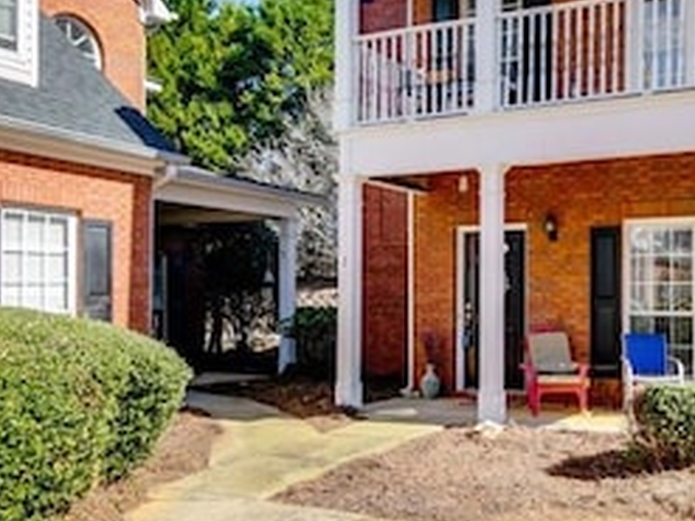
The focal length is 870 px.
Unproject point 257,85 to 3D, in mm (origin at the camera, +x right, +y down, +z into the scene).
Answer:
(-2673, -5579, 29478)

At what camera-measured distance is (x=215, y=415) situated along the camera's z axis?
11144mm

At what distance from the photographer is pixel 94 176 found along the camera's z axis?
11.9m

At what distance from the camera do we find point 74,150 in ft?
37.4

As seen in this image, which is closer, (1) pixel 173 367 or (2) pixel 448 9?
(1) pixel 173 367

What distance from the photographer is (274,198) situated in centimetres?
1475

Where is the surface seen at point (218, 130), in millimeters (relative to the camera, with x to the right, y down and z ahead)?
(-3726, -3897, 28047)

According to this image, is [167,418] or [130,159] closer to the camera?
[167,418]

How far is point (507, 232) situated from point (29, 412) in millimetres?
8074

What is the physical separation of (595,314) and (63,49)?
8310 millimetres

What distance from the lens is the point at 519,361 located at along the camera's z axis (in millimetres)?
11858

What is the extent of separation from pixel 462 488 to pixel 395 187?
6499 millimetres

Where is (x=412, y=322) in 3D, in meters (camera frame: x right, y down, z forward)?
(1.02, 0.94, 12.94)

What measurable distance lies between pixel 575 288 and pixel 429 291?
2350mm

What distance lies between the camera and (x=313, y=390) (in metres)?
12.9

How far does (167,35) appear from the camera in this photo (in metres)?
29.8

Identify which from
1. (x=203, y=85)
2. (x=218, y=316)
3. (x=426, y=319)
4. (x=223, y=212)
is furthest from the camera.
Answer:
(x=203, y=85)

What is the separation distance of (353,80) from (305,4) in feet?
63.4

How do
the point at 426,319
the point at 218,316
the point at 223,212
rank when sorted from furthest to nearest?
the point at 218,316
the point at 223,212
the point at 426,319

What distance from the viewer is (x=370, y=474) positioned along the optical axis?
24.0 feet

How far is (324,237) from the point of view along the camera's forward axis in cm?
2345

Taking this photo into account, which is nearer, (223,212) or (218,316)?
(223,212)

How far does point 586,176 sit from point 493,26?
8.31ft
